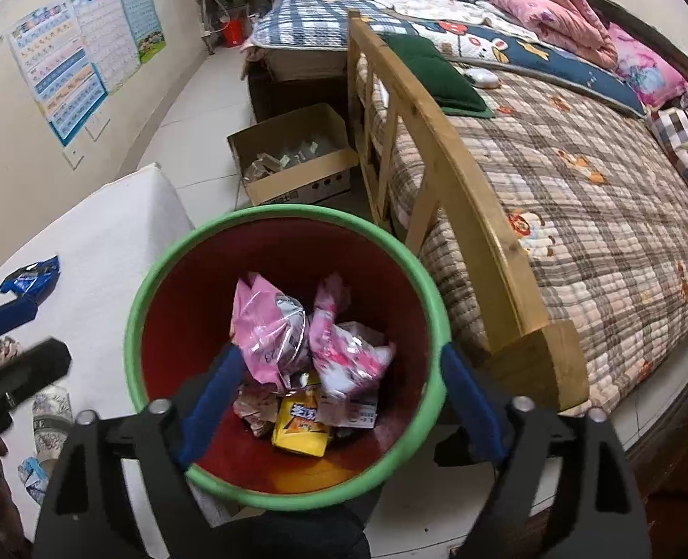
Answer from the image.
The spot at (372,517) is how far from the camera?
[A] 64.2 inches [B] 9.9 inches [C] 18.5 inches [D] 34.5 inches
[C] 18.5 inches

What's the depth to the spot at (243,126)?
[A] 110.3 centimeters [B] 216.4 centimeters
[A] 110.3 centimeters

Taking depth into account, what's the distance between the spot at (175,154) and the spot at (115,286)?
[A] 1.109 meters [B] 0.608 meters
[A] 1.109 meters

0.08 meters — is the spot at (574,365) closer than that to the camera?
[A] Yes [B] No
[B] No

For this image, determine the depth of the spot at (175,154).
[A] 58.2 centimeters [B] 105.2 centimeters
[B] 105.2 centimeters

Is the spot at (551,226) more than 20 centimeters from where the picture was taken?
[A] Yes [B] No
[A] Yes

